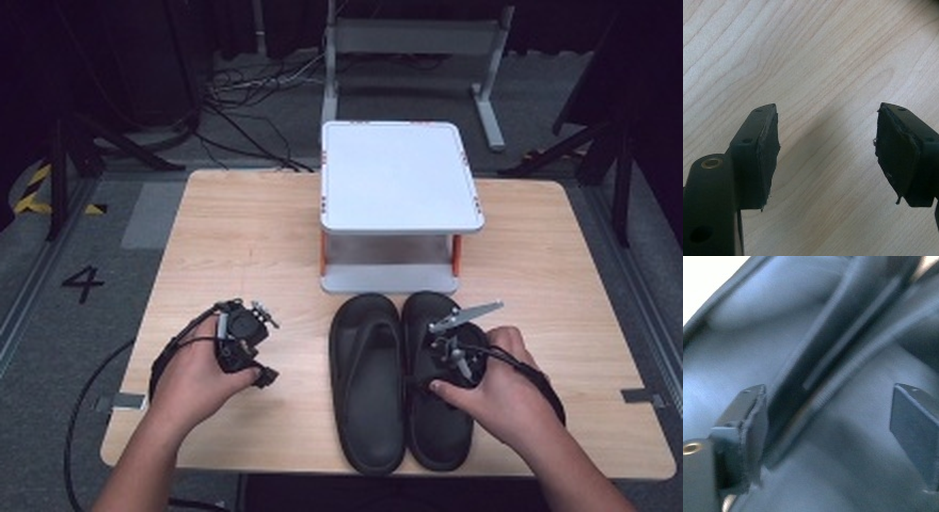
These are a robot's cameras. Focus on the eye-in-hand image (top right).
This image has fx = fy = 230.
pixel [796, 96] camera range (cm): 13.9
distance from pixel [871, 179] to pixel [936, 122] (cm): 5.5
pixel [925, 90] z distance from camera (cm): 14.4
pixel [796, 96] ↔ pixel [807, 139] distance (cm): 2.6
pixel [807, 139] depth estimate (cm): 14.1
pixel [876, 25] depth from viewpoint (cm): 14.1
pixel [871, 179] distance to camera (cm): 14.4
distance from camera to pixel [858, 230] (cm): 14.4
